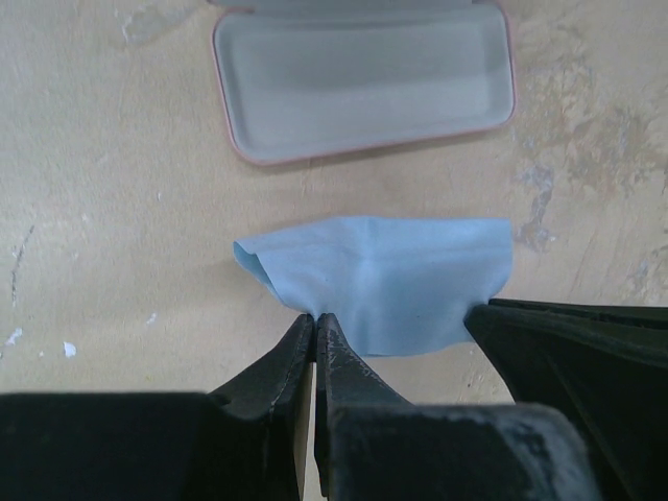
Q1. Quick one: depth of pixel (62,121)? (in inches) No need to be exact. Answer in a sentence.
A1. The distance between the lens and pixel (62,121) is 7 inches.

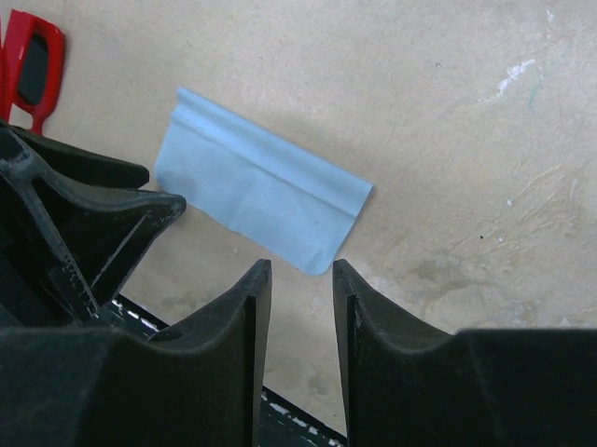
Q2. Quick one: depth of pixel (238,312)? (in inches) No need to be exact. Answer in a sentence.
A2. The distance between the lens and pixel (238,312) is 4 inches.

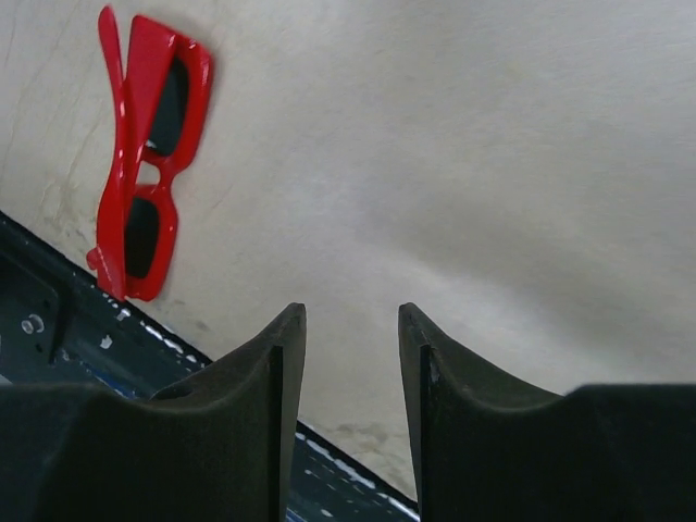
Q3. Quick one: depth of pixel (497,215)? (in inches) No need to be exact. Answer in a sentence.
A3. The distance between the lens and pixel (497,215) is 7 inches.

